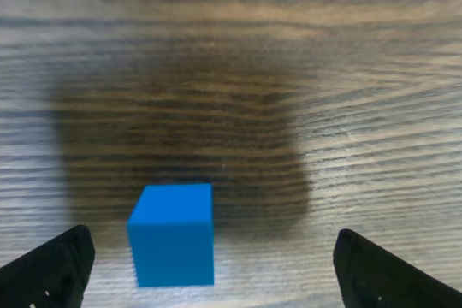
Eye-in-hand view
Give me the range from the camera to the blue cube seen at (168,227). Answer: approx. 8 centimetres
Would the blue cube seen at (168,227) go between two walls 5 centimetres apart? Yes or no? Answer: yes
